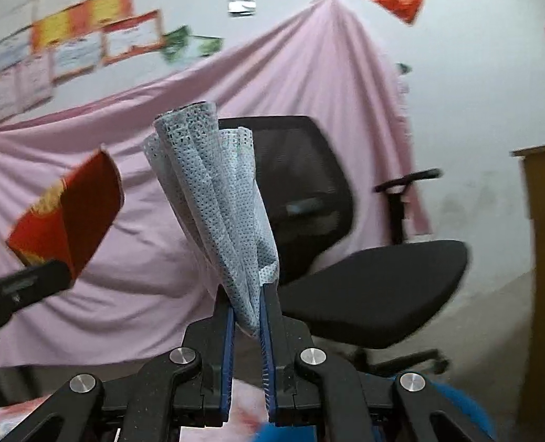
1. how far away is pixel <401, 314> from the camera in this shot
51.1 centimeters
2. how far away is the mask near <215, 216> from the camera in this shot
10.4 centimeters
3. how far away is pixel <87, 39> from the camera in this shot
108.4 centimeters
4. how far away is pixel <314, 413> from the camera in this shot
6.7 centimeters
5. how far away is pixel <292, 16> from the camera in this shot
116.9 centimeters
6. how far away is pixel <104, 247> from the camera in this shot
106.4 centimeters
7. need distance the mask near <215, 216> to pixel <407, 140>
114.0 centimeters
